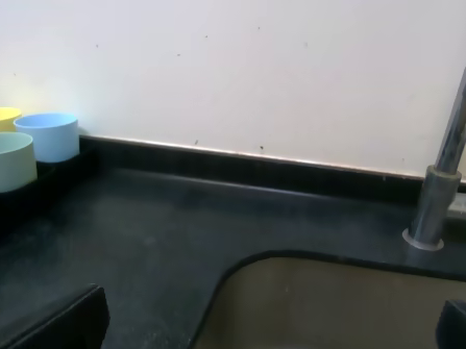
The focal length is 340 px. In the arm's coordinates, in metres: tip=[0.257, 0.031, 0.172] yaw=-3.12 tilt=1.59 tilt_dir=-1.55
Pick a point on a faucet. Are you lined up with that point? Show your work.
Faucet: at (444, 203)
Where the gripper would land if lowered vertically: below the image
Gap right in the image: about 0.181 m
Gap up in the image: about 0.248 m
Image right, in the arm's axes = (cos(yaw), sin(yaw)) = (cos(-3.12), sin(-3.12)) = (-1.000, -0.022)
Image up, in the arm's axes = (-sin(yaw), cos(yaw)) = (0.022, -1.000)
Move = gap right * image right + gap up * image up = 0.181 * (-1.000, -0.022) + 0.248 * (0.022, -1.000) = (-0.176, -0.252) m
New position = tip + move = (0.257, 0.031) + (-0.176, -0.252) = (0.081, -0.221) m
Length of the move = sqrt((-0.176)^2 + (-0.252)^2) = 0.307 m
Lined up (within 0.02 m)? 0.307 >= 0.02, so no
